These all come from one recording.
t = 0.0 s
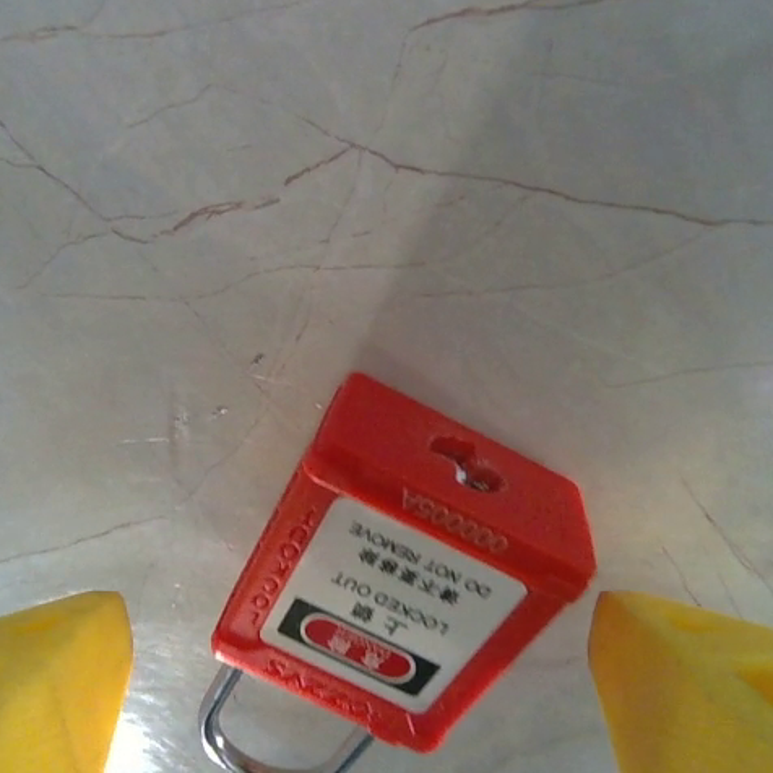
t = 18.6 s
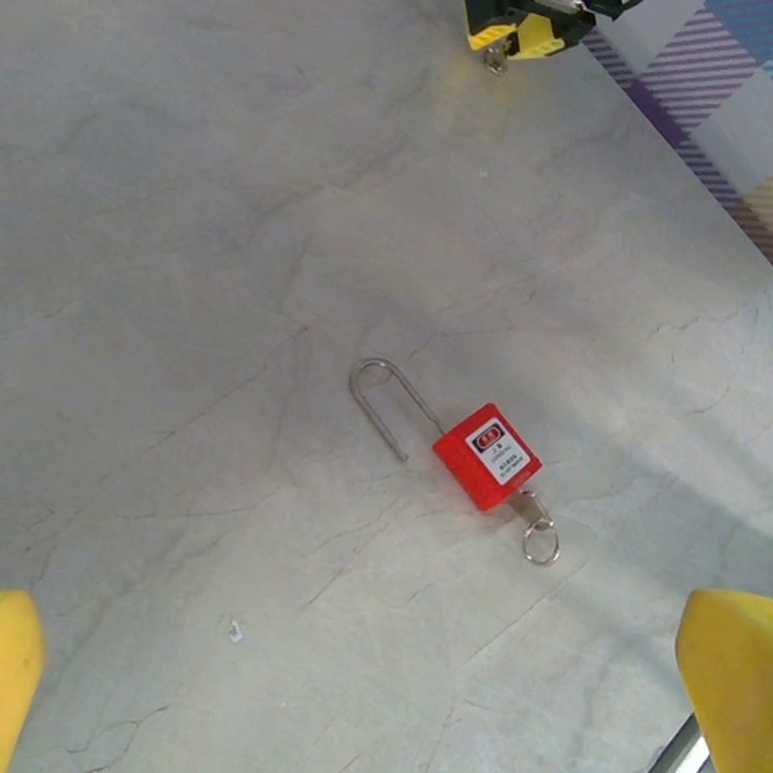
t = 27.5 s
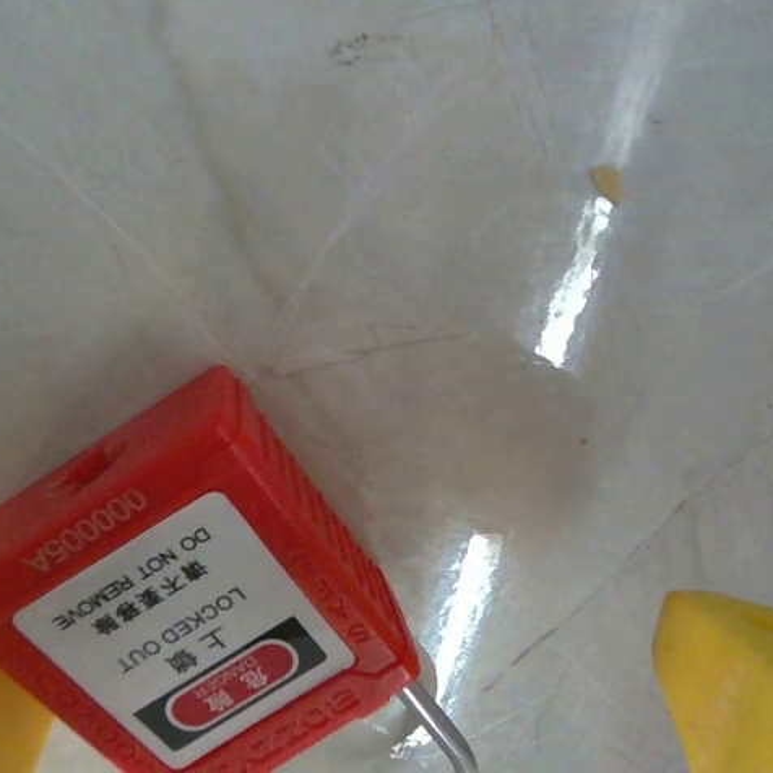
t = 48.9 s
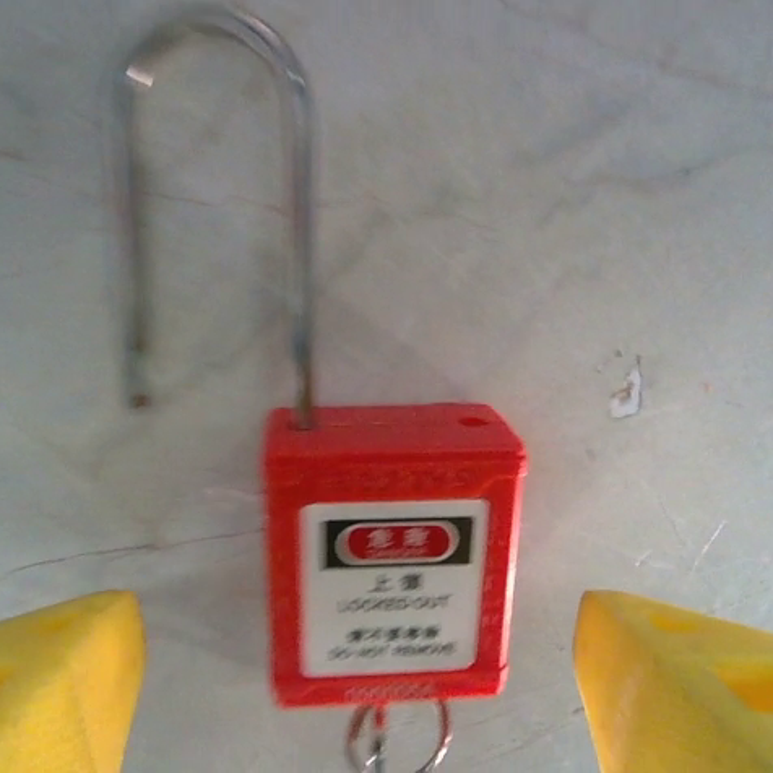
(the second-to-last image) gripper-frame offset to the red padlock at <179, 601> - Left by 2 cm, then up by 2 cm, then back by 1 cm.
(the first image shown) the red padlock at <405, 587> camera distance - 8 cm.
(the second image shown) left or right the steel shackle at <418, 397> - Right.
